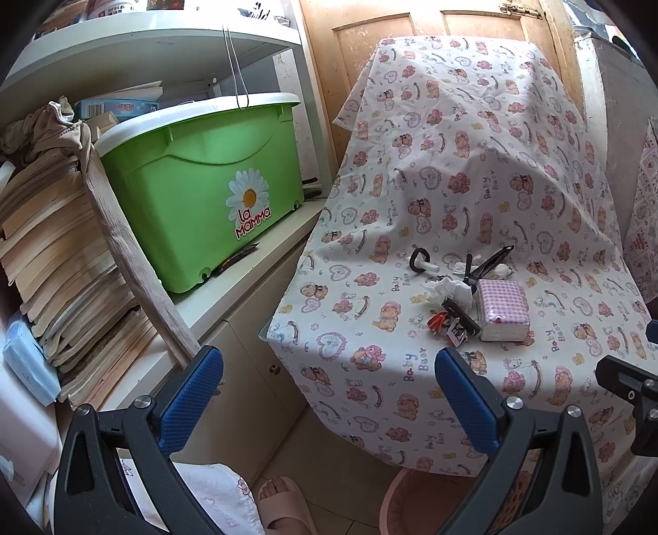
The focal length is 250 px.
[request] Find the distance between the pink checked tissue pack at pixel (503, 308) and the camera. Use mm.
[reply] 206 millimetres.
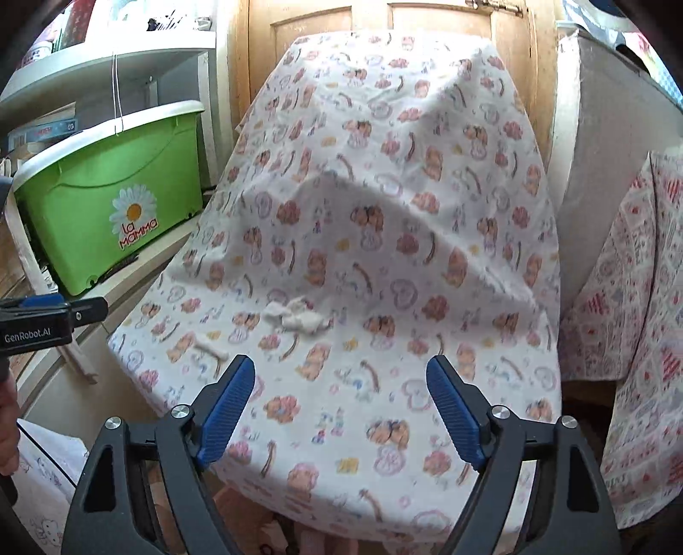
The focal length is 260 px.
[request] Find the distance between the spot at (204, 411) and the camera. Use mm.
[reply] 70 millimetres.
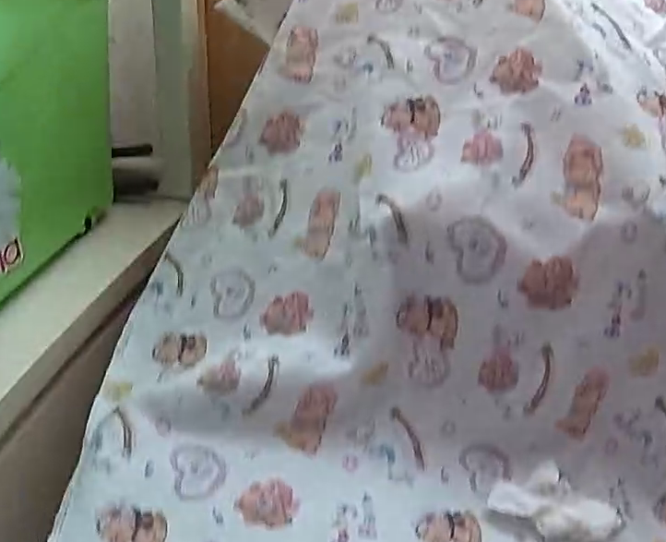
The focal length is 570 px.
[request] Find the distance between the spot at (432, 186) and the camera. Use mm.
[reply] 312 millimetres.
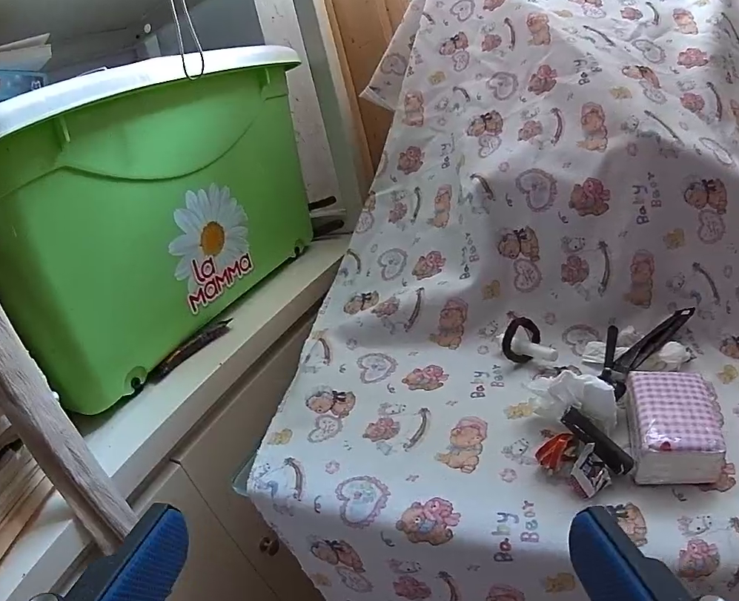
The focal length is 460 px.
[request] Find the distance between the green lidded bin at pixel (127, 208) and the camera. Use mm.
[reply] 340 millimetres.
